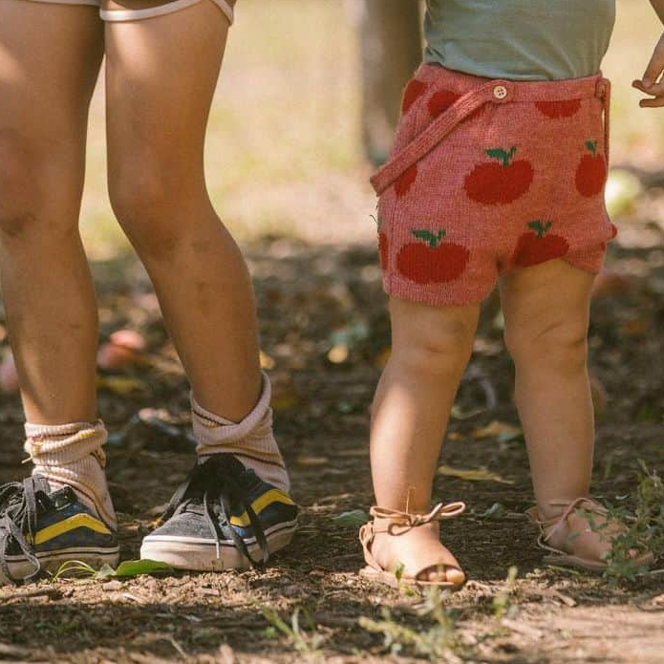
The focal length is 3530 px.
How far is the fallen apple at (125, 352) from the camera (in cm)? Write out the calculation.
Endpoints: (99, 349), (146, 349)
Physical size ≈ 11.2 cm
Size in pixels = 146 - 99 = 47 px
Distance from the camera = focal length · physical size / size in pixels = 3530 · 11.2 / 47 = 841.2 cm
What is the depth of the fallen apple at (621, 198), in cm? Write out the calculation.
Endpoints: (618, 168), (618, 220)
Physical size ≈ 16.9 cm
Size in pixels = 220 - 168 = 52 px
Distance from the camera = focal length · physical size / size in pixels = 3530 · 16.9 / 52 = 1147.2 cm
